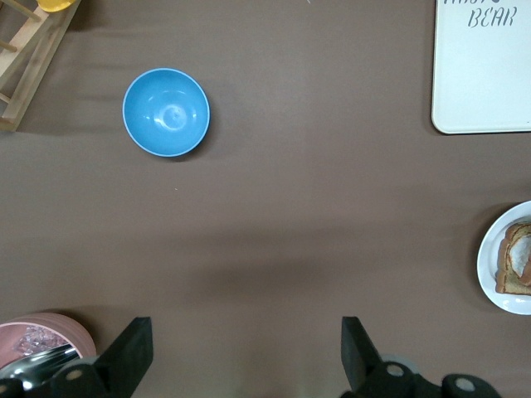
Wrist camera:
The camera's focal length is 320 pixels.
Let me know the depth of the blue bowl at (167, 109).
0.529 metres
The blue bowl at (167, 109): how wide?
0.132 metres
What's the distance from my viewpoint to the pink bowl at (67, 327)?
0.533 metres
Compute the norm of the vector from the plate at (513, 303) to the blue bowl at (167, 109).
0.714 metres
